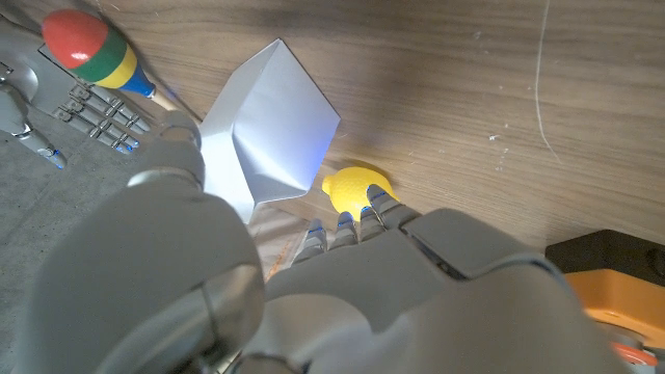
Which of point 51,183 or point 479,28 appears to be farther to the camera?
point 51,183

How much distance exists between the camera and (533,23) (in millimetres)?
104

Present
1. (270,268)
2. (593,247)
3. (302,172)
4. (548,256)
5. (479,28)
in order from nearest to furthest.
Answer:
(479,28) → (302,172) → (593,247) → (548,256) → (270,268)

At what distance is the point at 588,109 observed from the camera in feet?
0.408

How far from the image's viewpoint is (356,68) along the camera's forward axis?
0.531 ft

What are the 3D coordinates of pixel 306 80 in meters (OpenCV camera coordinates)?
(-0.017, -0.080, 0.181)

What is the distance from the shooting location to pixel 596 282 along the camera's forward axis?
7.54 inches

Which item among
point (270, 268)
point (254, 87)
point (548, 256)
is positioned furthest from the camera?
point (270, 268)

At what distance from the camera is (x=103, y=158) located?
0.786 m

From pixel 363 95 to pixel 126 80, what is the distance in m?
0.260

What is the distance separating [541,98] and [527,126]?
2.1 cm

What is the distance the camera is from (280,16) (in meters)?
0.152

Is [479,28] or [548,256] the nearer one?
[479,28]

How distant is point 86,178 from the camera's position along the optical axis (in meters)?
0.763

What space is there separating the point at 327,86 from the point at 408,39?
2.86 inches

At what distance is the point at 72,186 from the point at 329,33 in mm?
1009

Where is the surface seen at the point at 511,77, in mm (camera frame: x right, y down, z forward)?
(100, -57, 126)

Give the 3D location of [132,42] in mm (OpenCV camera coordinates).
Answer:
(-210, -149, 251)

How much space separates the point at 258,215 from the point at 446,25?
2.233 ft

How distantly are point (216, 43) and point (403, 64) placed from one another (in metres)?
0.158

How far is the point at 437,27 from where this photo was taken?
0.120m

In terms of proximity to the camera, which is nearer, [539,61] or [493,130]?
[539,61]

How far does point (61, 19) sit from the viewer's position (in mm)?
210
